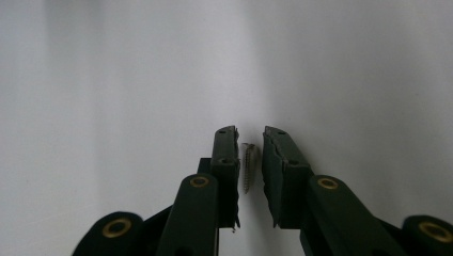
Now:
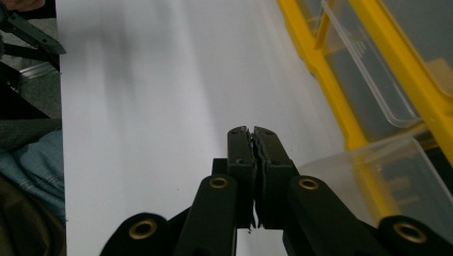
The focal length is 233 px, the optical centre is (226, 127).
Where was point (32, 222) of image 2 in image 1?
out of view
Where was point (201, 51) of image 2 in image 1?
out of view
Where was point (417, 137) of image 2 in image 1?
out of view
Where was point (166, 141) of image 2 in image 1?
[164, 126]
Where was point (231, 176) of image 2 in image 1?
on the gripper
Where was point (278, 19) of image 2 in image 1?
out of view
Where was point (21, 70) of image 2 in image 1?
out of view
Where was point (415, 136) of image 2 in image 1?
out of view
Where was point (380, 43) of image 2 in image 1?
out of view
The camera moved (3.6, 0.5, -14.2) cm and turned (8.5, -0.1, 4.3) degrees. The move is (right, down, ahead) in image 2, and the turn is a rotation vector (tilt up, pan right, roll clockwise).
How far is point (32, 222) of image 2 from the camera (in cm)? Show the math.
Match in image 1: out of view, so can't triangulate
Estimated depth: about 33.3 cm
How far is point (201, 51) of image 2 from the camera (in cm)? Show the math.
Match in image 1: out of view, so can't triangulate
Estimated depth: about 30.5 cm
